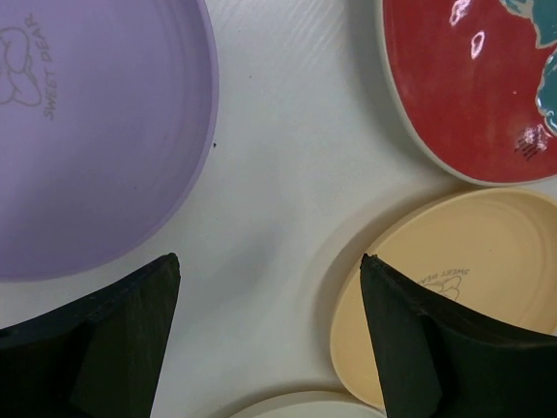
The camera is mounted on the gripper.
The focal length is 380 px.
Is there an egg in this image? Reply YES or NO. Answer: NO
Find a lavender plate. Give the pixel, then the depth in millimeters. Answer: <71, 131>, 195 mm
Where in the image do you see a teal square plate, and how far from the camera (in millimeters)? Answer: I can't find the teal square plate in this picture.
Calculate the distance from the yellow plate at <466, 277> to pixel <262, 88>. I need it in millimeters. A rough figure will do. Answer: 209 mm
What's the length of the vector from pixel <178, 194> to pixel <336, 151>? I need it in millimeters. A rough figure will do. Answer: 95 mm
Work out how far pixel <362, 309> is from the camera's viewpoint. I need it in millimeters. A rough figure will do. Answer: 276 mm
